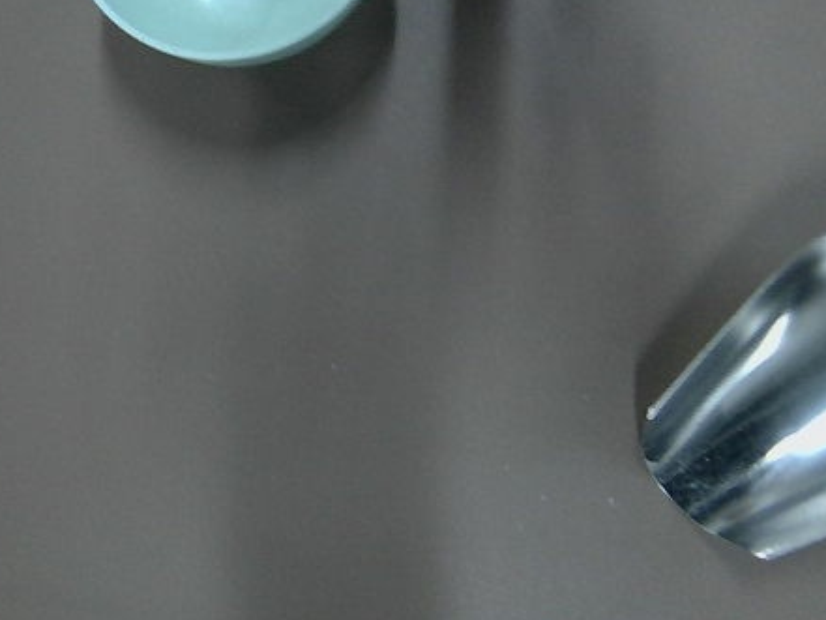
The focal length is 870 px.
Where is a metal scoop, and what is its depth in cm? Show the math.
Position in the image: (791, 437)
Opposite edges: (785, 266), (785, 553)
Apparent size = 553 − 266 = 287 px
Real size ≈ 10.9 cm
Depth = focal length × real size ÷ apparent size = 870 × 10.9 ÷ 287 = 33.0 cm
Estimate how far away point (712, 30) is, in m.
0.37
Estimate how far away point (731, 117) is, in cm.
36.2
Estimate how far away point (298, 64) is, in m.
0.39
